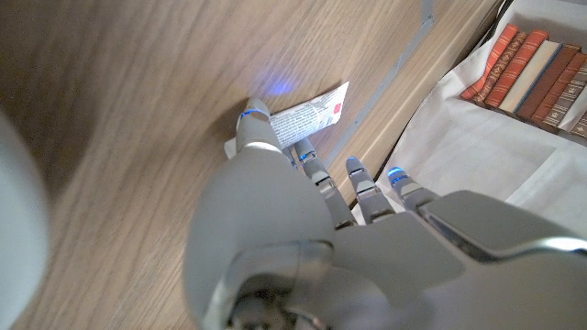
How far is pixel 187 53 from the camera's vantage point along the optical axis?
0.10m

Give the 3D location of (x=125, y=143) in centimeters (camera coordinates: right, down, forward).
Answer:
(-8.8, -1.5, 10.6)

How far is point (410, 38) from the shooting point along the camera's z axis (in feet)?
0.73

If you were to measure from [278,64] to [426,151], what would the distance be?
352 mm

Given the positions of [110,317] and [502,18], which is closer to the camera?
[110,317]

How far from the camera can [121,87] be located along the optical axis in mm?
93

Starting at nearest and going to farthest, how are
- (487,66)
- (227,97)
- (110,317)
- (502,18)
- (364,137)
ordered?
(227,97) < (110,317) < (364,137) < (502,18) < (487,66)

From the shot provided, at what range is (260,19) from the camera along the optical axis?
0.11 m

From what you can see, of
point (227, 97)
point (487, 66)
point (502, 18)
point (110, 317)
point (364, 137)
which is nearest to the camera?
point (227, 97)

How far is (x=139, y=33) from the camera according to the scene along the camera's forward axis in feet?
0.28

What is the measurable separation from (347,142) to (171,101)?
20.7cm

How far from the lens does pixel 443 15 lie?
237mm

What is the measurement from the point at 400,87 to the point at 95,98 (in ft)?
1.00

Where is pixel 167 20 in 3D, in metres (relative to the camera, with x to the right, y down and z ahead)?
(-0.056, -0.063, 0.090)

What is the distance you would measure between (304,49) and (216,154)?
9.3 cm

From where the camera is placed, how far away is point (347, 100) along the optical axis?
0.686ft

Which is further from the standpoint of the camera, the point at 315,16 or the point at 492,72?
the point at 492,72

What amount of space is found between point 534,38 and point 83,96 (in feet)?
1.89

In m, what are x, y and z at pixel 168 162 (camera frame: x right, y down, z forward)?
(-0.079, -0.007, 0.127)

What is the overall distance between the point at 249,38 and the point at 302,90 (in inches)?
2.27

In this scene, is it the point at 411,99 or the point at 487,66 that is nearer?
the point at 411,99

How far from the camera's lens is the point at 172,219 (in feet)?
0.51

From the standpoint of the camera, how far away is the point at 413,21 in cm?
20.6
